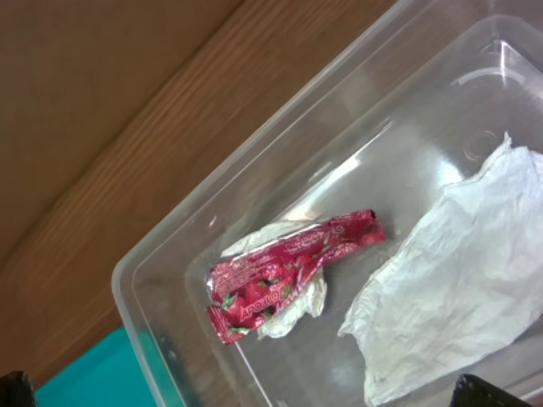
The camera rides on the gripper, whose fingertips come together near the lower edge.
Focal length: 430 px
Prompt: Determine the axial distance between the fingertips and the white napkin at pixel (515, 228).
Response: 0.172 meters

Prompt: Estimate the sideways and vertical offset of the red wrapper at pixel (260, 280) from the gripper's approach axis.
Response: right by 0.014 meters, then down by 0.088 meters

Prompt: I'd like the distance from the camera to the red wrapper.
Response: 0.316 meters

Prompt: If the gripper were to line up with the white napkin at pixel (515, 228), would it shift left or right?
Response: right

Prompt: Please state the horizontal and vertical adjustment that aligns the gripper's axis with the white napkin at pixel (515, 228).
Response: right by 0.168 meters, then down by 0.033 meters

